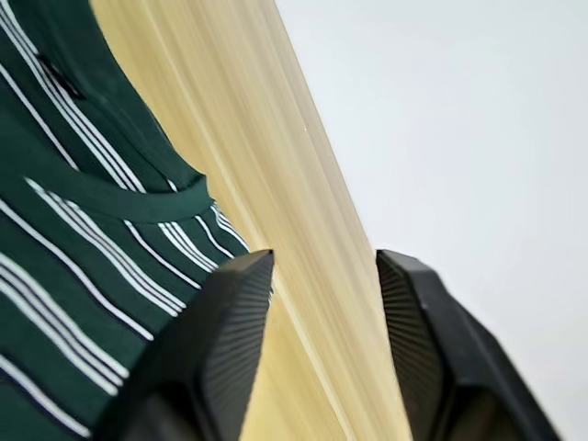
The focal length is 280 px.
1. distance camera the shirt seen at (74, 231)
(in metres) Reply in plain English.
0.149 m.
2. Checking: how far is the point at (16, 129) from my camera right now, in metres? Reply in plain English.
Approximately 0.137 m.
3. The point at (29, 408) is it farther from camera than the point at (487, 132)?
No
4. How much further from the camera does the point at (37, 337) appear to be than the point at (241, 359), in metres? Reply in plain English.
0.049 m farther.
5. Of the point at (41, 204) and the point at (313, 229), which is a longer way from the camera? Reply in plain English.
The point at (313, 229) is further.
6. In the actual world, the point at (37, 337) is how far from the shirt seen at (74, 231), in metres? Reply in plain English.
roughly 0.055 m
